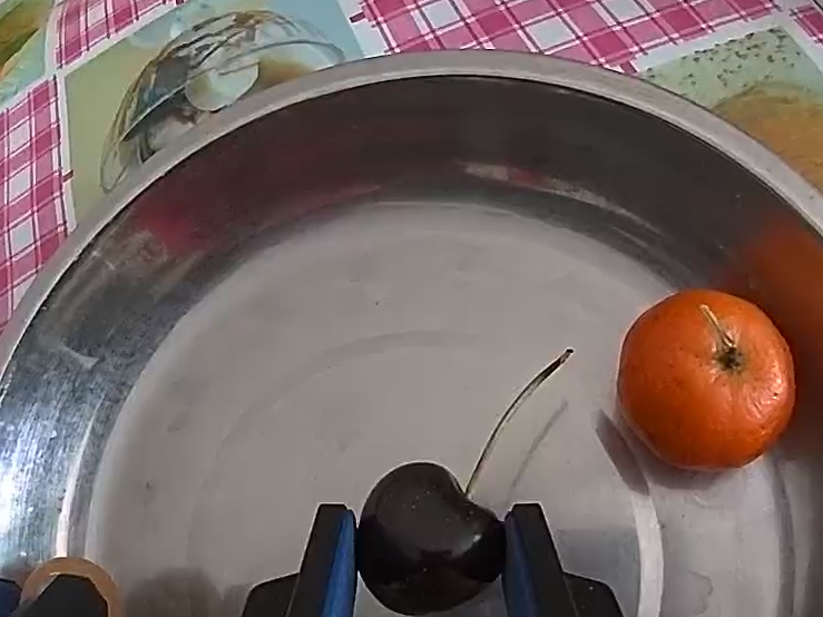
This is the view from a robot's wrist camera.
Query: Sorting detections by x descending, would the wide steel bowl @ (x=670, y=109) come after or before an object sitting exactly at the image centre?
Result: before
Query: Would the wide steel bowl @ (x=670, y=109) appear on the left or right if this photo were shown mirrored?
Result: left
